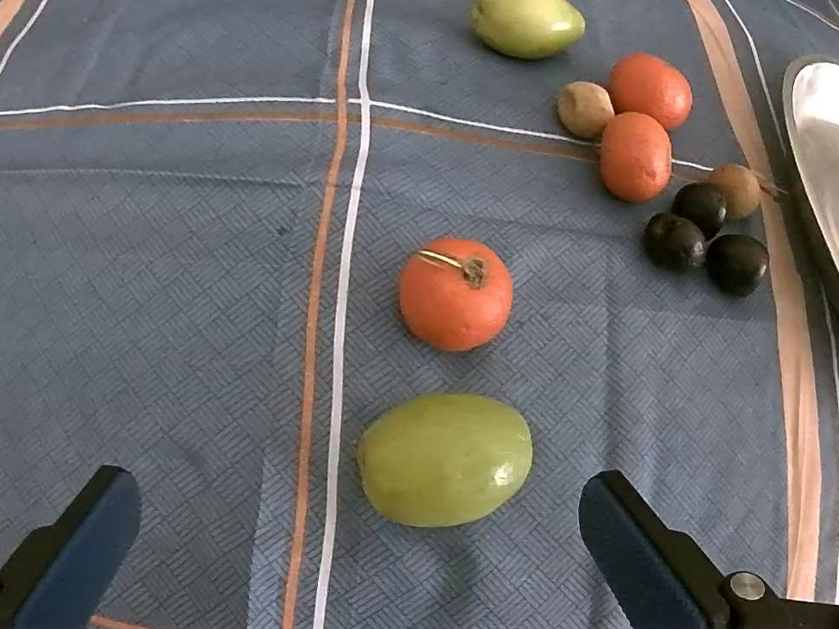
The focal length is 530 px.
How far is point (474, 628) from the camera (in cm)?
14.8
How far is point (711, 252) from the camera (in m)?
0.183
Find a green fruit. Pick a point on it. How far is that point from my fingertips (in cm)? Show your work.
Where the fingertips would meet: pixel (353, 451), depth ≈ 13.1 cm
Green fruit: pixel (444, 457), depth ≈ 13.9 cm
Ahead = object depth - fingertip depth = 13.9 - 13.1 = 0.8 cm
Right of the fingertips ≈ 2.5 cm
Down from the fingertips ≈ 0.4 cm
Distance = √(ahead² + right² + down²) = √(0.8² + 2.5² + 0.4²) = 2.7 cm
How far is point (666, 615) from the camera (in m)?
0.066
